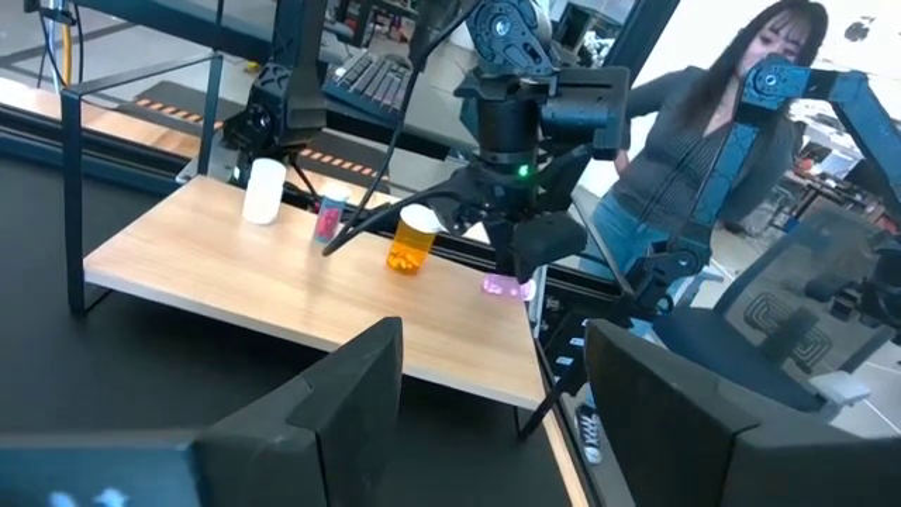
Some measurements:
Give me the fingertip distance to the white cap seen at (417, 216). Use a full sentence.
From the fingertips, the distance to the white cap seen at (417, 216) comes to 0.383 metres.
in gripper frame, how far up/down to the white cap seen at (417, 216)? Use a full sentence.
In gripper coordinates, the vertical correction needed to align with the white cap seen at (417, 216) is 0.068 metres down.
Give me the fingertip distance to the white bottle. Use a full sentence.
From the fingertips, the distance to the white bottle comes to 0.403 metres.
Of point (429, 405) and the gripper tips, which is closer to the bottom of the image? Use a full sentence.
Point (429, 405) is nearer the bottom of the image than the gripper tips.
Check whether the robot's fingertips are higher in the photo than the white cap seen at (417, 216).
No.
